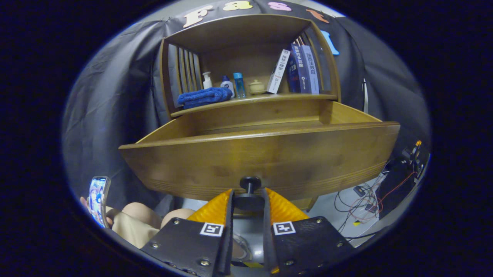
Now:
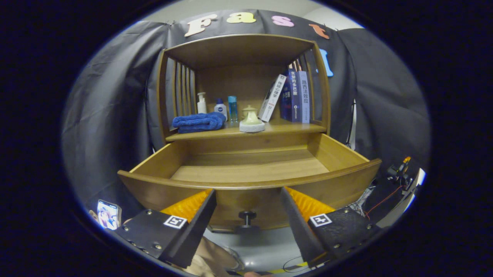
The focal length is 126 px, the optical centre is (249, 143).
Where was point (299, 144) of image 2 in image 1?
[310, 115]
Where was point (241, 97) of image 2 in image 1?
[247, 75]
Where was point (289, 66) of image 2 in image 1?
[292, 43]
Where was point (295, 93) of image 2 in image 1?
[301, 65]
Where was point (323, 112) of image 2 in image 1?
[332, 83]
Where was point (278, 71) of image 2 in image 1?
[282, 48]
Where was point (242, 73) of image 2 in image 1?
[246, 52]
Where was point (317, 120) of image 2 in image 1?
[327, 90]
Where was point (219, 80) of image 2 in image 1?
[223, 60]
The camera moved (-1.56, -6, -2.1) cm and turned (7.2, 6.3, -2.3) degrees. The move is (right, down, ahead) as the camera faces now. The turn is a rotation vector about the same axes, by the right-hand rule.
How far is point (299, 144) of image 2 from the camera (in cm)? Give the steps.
In image 1: (310, 115)
Lens distortion: too large to triangulate
Estimated depth ~ 48.4 cm
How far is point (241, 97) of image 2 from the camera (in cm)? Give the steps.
In image 1: (247, 75)
Lens distortion: too large to triangulate
Estimated depth ~ 65.5 cm
